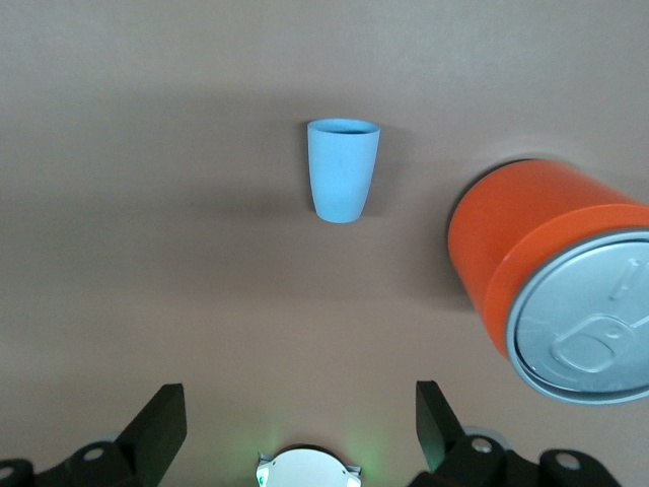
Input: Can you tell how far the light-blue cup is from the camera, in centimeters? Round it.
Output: 41 centimeters.
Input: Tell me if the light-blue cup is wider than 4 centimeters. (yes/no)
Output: Yes.
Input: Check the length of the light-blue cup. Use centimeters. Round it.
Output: 12 centimeters.
